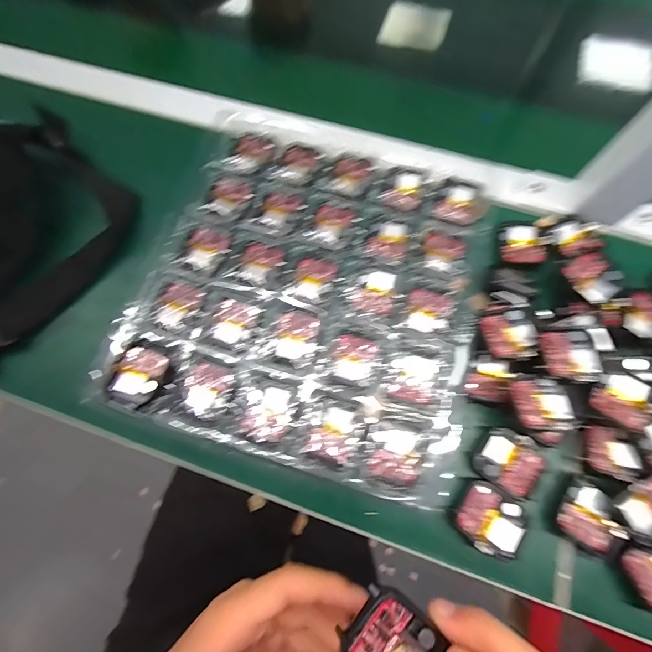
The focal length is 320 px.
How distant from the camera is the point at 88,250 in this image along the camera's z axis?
0.284 metres

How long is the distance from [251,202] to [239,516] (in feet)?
1.030

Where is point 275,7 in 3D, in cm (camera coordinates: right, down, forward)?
(-14.9, -93.5, 93.0)

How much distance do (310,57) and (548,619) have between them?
1.682 meters

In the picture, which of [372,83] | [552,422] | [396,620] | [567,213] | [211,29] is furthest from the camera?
[372,83]

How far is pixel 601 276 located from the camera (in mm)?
244

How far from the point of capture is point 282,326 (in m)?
0.248

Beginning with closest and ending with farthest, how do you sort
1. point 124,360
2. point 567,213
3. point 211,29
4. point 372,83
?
point 124,360, point 567,213, point 211,29, point 372,83

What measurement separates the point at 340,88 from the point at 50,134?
1.214 m

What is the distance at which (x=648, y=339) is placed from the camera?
23.9 cm

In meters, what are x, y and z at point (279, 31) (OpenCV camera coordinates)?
(-0.147, -0.925, 0.997)

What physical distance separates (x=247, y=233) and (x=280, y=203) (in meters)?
0.042

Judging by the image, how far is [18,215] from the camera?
267 mm

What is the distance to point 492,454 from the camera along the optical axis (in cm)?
22.5

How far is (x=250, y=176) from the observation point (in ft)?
0.953

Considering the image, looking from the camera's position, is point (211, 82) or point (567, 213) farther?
point (211, 82)

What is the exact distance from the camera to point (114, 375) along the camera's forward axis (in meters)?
0.233

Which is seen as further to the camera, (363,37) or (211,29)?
(363,37)

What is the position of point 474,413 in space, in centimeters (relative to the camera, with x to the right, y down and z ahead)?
(11.4, 6.7, 24.4)

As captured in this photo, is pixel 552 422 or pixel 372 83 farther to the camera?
pixel 372 83

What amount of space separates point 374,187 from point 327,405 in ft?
0.645

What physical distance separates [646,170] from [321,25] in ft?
3.817

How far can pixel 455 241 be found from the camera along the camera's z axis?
271mm
